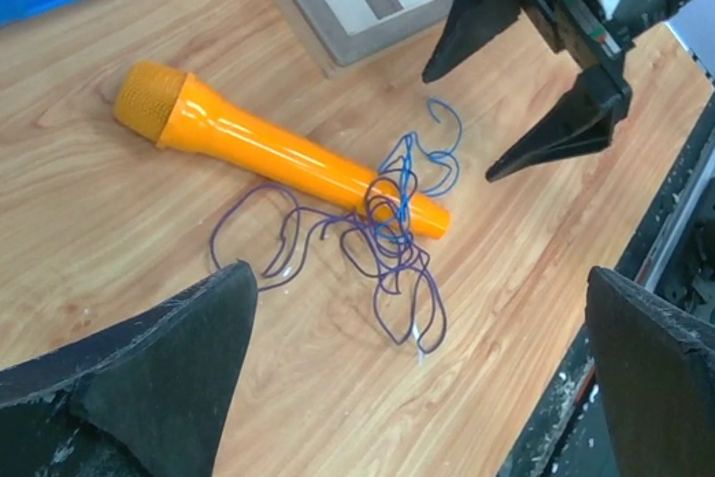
[request] What distance is the orange plastic cylinder from the robot's fingertips? Give it in centimetres. Leave out the unit.
[reply] 24.9
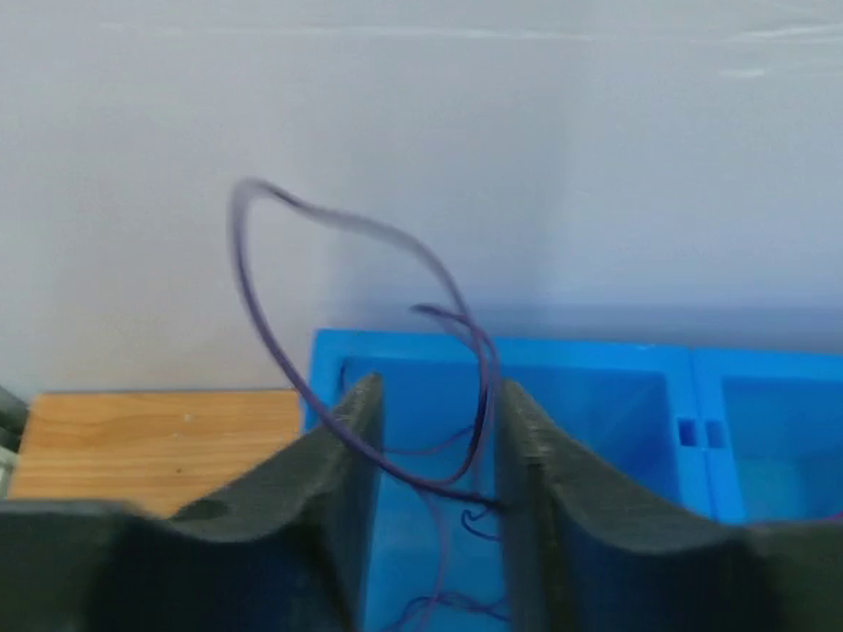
[request] What distance is the blue bin at (827, 427) from the robot's fingertips? Give it in centimetres. Leave out the unit.
[reply] 23.4
